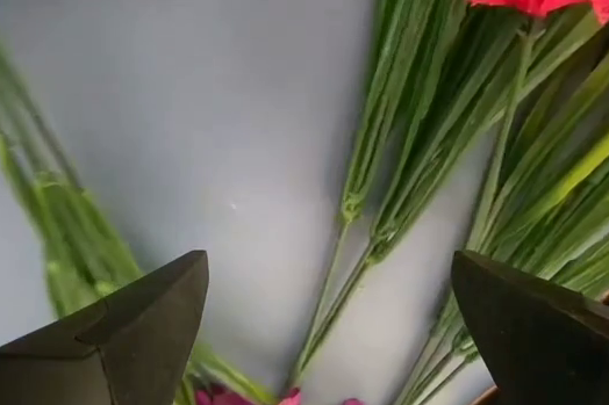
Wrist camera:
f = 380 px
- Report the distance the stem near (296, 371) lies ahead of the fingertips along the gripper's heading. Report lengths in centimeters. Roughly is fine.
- around 4 cm
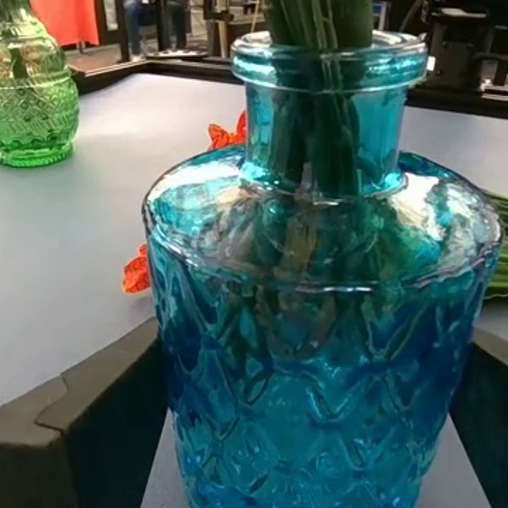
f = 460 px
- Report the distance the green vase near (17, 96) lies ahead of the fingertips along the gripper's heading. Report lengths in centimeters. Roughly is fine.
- around 21 cm
